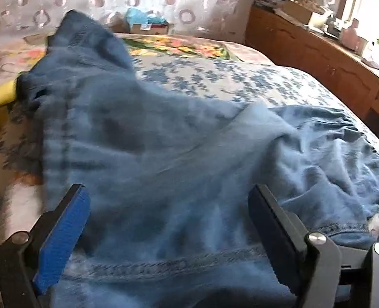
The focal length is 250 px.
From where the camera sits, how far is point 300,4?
1.573m

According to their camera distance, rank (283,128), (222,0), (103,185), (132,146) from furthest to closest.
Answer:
(222,0) → (283,128) → (132,146) → (103,185)

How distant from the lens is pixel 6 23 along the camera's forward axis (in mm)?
1372

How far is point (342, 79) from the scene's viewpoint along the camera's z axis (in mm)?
1312

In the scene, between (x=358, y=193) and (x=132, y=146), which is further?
(x=358, y=193)

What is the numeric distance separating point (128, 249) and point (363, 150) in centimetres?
40.1

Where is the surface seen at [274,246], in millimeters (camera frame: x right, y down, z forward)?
(32, 35, 85)

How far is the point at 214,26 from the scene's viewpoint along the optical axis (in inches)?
78.36

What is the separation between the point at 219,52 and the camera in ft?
4.323

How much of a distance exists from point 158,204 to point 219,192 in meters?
0.047

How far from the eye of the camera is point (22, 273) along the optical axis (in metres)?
0.053

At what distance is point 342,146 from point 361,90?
3.946ft

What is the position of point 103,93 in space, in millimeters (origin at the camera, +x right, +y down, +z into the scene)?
(-68, -47, 185)

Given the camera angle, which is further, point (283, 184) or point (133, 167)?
point (283, 184)

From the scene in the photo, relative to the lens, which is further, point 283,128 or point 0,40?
point 0,40

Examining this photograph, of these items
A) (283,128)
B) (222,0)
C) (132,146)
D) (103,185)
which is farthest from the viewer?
(222,0)

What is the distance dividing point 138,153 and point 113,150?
19mm

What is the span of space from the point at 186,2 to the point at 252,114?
195.5cm

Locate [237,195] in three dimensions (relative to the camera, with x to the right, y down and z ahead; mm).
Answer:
(37, 32, 187)

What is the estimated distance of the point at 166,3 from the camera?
175.4 cm

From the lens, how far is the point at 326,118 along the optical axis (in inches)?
16.47

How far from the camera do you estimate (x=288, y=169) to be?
8.72 inches

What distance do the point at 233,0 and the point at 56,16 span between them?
1.499 meters
